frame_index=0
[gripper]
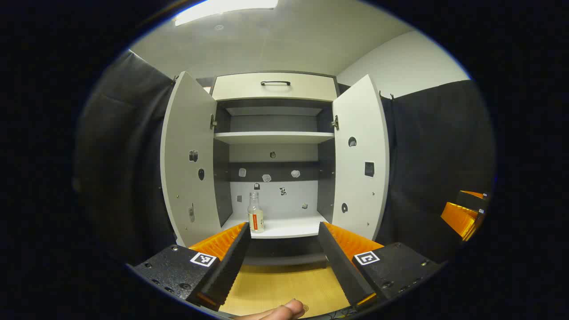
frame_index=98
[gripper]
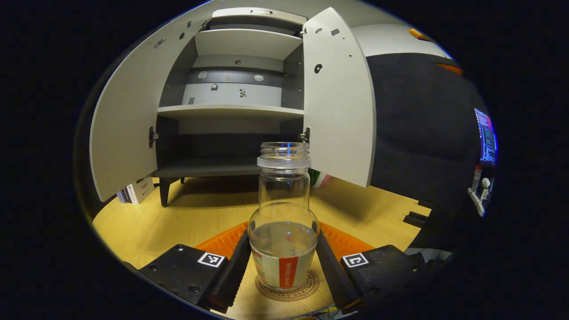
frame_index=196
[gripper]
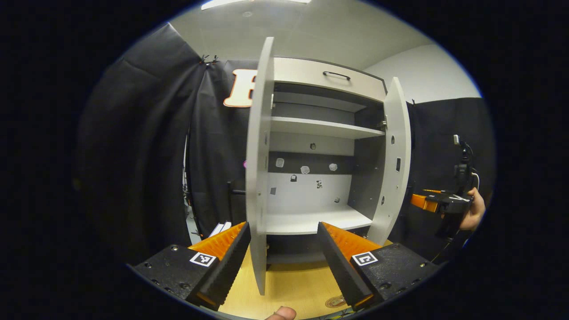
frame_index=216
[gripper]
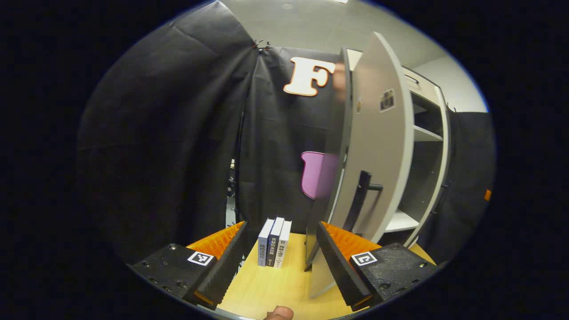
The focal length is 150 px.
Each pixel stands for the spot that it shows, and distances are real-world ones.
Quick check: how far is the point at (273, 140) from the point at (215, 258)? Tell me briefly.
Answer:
Looks like 69.0 cm.
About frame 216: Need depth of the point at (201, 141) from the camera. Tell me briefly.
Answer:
I'd say 47.4 cm.
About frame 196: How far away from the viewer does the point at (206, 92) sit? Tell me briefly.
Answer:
It's roughly 66.4 cm from the lens.
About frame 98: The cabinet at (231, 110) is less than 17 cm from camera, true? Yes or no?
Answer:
no
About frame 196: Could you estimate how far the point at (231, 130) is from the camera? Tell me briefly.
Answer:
Depth: 72.8 cm.
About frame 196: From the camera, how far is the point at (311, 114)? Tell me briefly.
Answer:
The camera is 69.4 cm from the point at (311, 114).
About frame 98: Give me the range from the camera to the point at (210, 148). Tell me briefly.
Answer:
About 55.9 cm.
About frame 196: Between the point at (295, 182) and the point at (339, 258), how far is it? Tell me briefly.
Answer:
About 63.8 cm apart.
